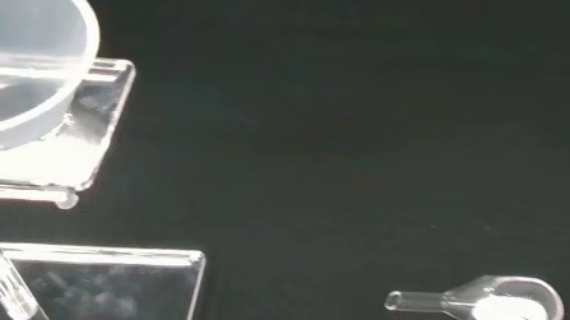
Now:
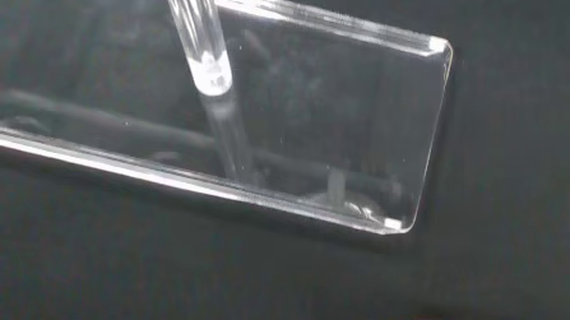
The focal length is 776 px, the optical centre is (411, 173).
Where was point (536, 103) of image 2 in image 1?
[270, 282]
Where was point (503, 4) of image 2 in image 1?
[245, 218]
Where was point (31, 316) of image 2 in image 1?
out of view
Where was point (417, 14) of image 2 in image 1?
[180, 237]
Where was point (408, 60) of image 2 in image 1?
[173, 269]
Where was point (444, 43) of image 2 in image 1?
[199, 254]
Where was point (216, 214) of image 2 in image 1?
out of view
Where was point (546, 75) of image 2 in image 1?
[278, 261]
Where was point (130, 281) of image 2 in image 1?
out of view
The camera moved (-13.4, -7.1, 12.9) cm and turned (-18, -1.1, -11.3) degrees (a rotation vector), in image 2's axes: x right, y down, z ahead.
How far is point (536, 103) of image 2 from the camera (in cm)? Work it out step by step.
Match in image 1: (270, 282)
Lens distortion: small
With the camera's turn undone = (270, 282) rotated by (18, 1.1, 11.3) degrees = (289, 9)
Shift in x = 289 − 536 = -247 px
Pixels from centre = 289 − 411 = -122 px
Depth = (focal length × move right − pixels from centre × move ahead) / shift = (776 × (-13.4) − (-122) × 12.9) / (-247) = (-10398.4 − (-1573.8)) / (-247) = -8824.6 / (-247) = 35.7 cm
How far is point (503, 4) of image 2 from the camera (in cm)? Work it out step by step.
Match in image 1: (245, 218)
Lens distortion: small
With the camera's turn undone = (245, 218) rotated by (18, 1.1, 11.3) degrees = (273, -62)
Shift in x = 273 − 503 = -230 px
Pixels from centre = 273 − 411 = -138 px
Depth = (focal length × move right − pixels from centre × move ahead) / shift = (776 × (-13.4) − (-138) × 12.9) / (-230) = (-10398.4 − (-1780.2)) / (-230) = -8618.2 / (-230) = 37.5 cm
